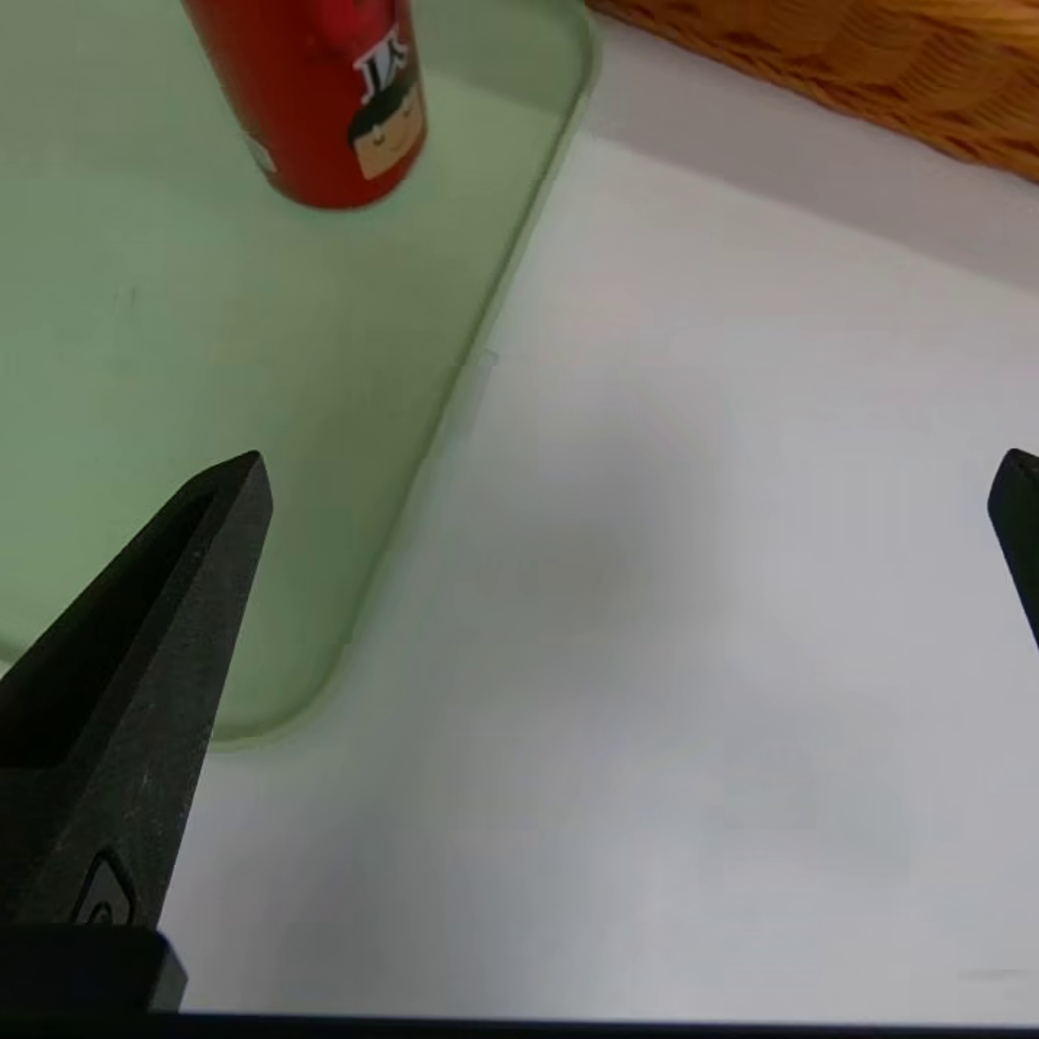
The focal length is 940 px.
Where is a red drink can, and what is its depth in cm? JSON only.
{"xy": [315, 61], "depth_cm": 23.9}
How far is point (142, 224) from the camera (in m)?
0.30
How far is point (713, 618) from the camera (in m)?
0.28
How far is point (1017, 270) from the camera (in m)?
0.31
